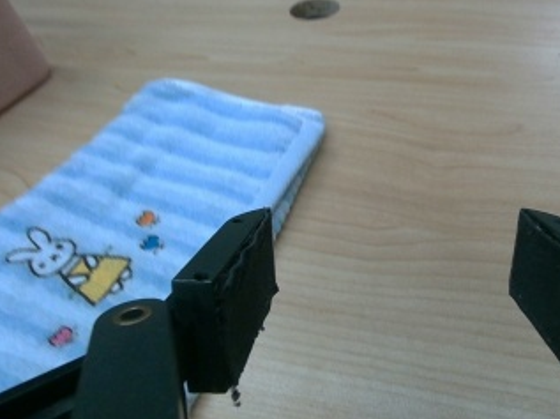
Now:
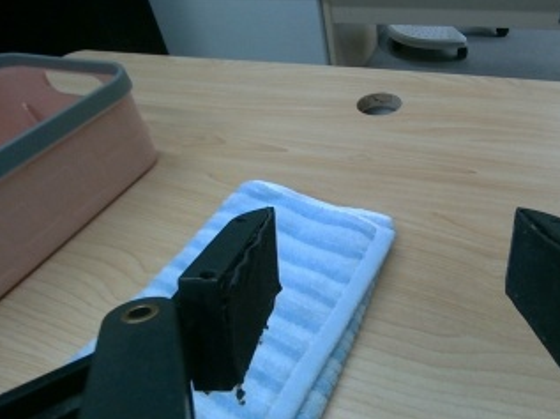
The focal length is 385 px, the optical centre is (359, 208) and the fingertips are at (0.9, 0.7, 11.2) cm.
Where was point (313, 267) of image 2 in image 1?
[229, 166]
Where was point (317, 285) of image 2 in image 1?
[231, 182]
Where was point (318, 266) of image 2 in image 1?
[235, 163]
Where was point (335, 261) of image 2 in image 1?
[254, 157]
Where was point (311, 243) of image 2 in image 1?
[228, 142]
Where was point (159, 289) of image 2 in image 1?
[36, 197]
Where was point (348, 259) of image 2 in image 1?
[269, 153]
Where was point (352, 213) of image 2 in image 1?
[275, 107]
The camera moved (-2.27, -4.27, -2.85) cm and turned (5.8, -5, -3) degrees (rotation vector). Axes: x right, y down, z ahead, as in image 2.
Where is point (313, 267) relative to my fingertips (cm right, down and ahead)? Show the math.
Match in image 1: (229, 166)
Lens distortion: small
Corrected for the turn = (229, 166) rotated by (-5.8, 5, 3) degrees = (267, 200)
Shift in y = 200 - 267 = -67 px
Pixels from centre = 200 - 208 = -8 px
Depth = (focal length * move down - pixels from centre * move ahead) / shift = (385 * (-4.27) - (-8) * (-2.85)) / (-67) = (-1643.95 - 22.8) / (-67) = -1666.75 / (-67) = 24.9 cm
Right of the camera = (x - centre x) * depth / focal length = (313 - 359) * 24.9 / 385 = -3.0 cm
Down from the camera = (y - centre y) * depth / focal length = (267 - 208) * 24.9 / 385 = 3.8 cm
Offset = (right, down, depth) - fingertips = (-3.0, 3.8, 24.9) - (0.9, 0.7, 11.2) = (-3.9, 3.1, 13.7) cm
Between the fingers? no
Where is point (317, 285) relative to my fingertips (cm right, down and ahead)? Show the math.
Match in image 1: (231, 182)
Lens distortion: small
Corrected for the turn = (231, 182) rotated by (-5.8, 5, 3) degrees = (268, 216)
Shift in y = 216 - 285 = -69 px
Pixels from centre = 216 - 208 = 8 px
Depth = (focal length * move down - pixels from centre * move ahead) / shift = (385 * (-4.27) - 8 * (-2.85)) / (-69) = (-1643.95 - (-22.8)) / (-69) = -1621.15 / (-69) = 23.5 cm
Right of the camera = (x - centre x) * depth / focal length = (317 - 359) * 23.5 / 385 = -2.6 cm
Down from the camera = (y - centre y) * depth / focal length = (285 - 208) * 23.5 / 385 = 4.7 cm
Offset = (right, down, depth) - fingertips = (-2.6, 4.7, 23.5) - (0.9, 0.7, 11.2) = (-3.5, 4.0, 12.3) cm
Between the fingers? no
